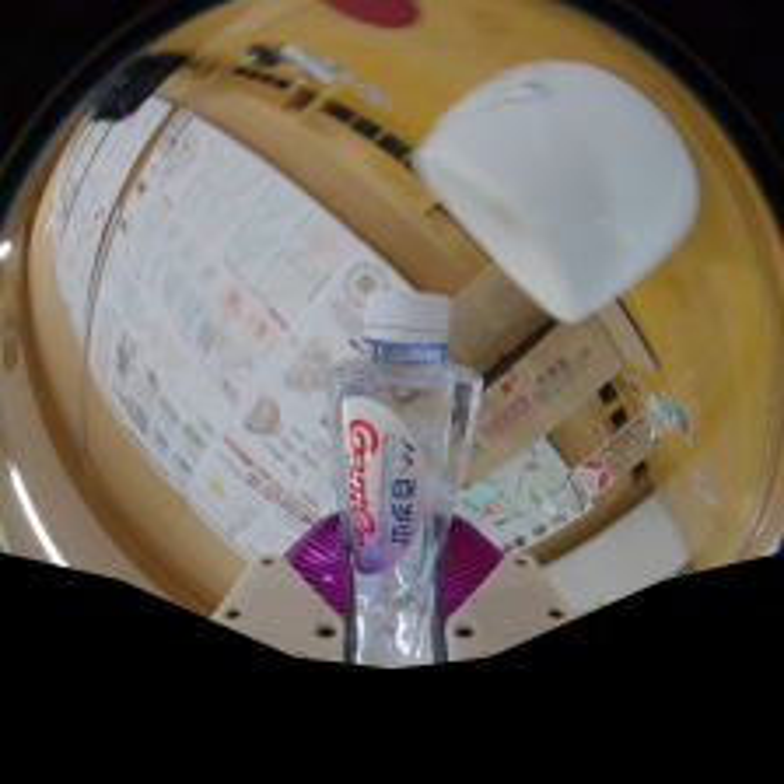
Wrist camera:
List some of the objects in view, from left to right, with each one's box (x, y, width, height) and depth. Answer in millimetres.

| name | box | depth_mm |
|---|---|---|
| white printed poster | [88, 112, 318, 448] | 606 |
| brown cardboard box | [448, 266, 102, 108] | 385 |
| white printed poster | [455, 438, 115, 115] | 699 |
| brown cardboard box | [466, 318, 160, 168] | 345 |

